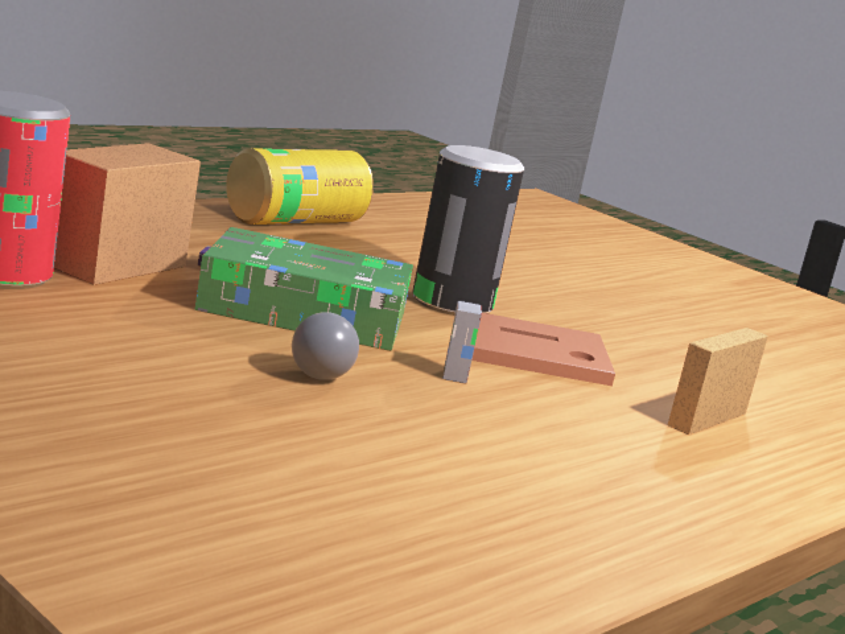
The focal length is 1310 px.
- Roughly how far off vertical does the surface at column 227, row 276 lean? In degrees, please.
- 0°.
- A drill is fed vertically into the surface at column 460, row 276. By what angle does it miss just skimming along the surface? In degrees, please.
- 0°.
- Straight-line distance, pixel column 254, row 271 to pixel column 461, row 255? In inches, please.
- 7 inches.
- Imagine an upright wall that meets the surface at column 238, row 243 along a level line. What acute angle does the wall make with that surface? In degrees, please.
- 90°.
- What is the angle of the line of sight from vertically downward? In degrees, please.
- 72°.
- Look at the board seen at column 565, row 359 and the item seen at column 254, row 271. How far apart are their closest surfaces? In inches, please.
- 2 inches.
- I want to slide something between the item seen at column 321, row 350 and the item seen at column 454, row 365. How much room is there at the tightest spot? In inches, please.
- 3 inches.
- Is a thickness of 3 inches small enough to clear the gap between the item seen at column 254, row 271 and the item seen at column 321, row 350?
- Nope.
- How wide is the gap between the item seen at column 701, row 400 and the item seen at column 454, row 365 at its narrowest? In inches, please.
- 5 inches.
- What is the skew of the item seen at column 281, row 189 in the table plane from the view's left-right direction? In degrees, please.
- 42°.
